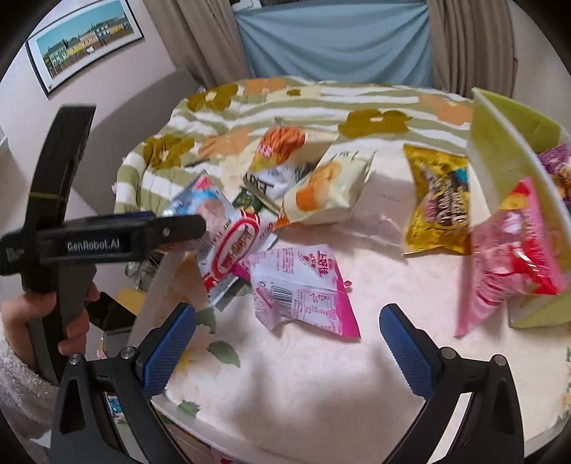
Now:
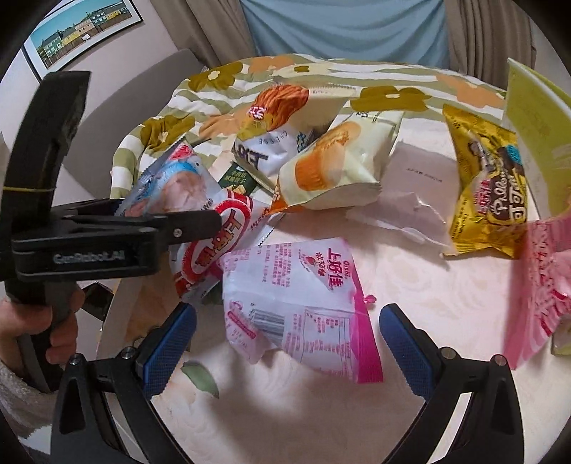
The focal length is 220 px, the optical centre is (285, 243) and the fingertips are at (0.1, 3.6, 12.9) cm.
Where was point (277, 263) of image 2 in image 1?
[285, 260]
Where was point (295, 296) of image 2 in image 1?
[297, 280]
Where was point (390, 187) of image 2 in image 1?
[362, 207]
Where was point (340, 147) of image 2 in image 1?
[327, 182]
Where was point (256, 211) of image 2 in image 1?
[263, 225]
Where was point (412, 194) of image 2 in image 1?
[377, 212]
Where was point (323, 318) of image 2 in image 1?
[316, 294]
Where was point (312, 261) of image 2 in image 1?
[307, 259]
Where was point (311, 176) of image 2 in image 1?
[307, 201]
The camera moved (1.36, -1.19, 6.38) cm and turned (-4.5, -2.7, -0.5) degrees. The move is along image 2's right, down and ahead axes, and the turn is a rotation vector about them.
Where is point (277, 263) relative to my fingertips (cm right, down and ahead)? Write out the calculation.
Match in image 1: (285, 260)
Lens distortion: small
Corrected for the turn = (285, 260) rotated by (4.5, 2.7, 0.5) degrees = (295, 243)
Parallax in y = 243 - 263 = -20 px
Pixels from centre = 243 - 243 = 0 px
Depth = (focal length × move down - pixels from centre × move ahead) / parallax = (220 × (-1.19) - 0 × 6.38) / (-20) = (-261.8 - 0) / (-20) = -261.8 / (-20) = 13.1 cm
Right of the camera = (x - centre x) × depth / focal length = (277 - 285) × 13.1 / 220 = -0.5 cm
Down from the camera = (y - centre y) × depth / focal length = (263 - 243) × 13.1 / 220 = 1.2 cm
Offset = (right, down, depth) - fingertips = (-0.5, 1.2, 13.1) - (0.1, 3.6, 12.9) = (-0.6, -2.4, 0.2) cm
If I closed now, would that point be between the fingertips? no
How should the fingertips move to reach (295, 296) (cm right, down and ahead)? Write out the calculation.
Match in image 1: (297, 280)
Lens distortion: small
Corrected for the turn = (297, 280) rotated by (4.5, 2.7, 0.5) degrees = (307, 263)
Parallax in y = 263 - 296 = -33 px
Pixels from centre = 263 - 243 = 20 px
Depth = (focal length × move down - pixels from centre × move ahead) / parallax = (220 × (-1.19) - 20 × 6.38) / (-33) = (-261.8 - 127.6) / (-33) = -389.4 / (-33) = 11.8 cm
Right of the camera = (x - centre x) × depth / focal length = (295 - 285) × 11.8 / 220 = 0.5 cm
Down from the camera = (y - centre y) × depth / focal length = (296 - 243) × 11.8 / 220 = 2.8 cm
Offset = (right, down, depth) - fingertips = (0.5, 2.8, 11.8) - (0.1, 3.6, 12.9) = (0.4, -0.8, -1.1) cm
If I closed now, would that point be between the fingertips? maybe
